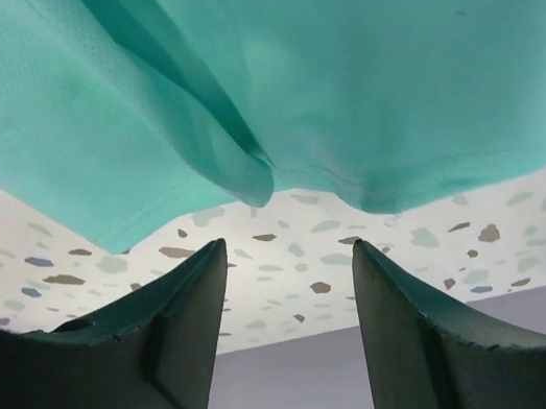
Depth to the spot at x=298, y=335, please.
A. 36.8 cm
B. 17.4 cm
A
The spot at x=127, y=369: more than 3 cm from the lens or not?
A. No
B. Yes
B
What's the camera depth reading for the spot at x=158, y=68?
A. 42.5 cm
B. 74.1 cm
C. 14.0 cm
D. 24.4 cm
C
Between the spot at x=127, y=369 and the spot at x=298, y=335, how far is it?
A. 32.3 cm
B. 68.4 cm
A
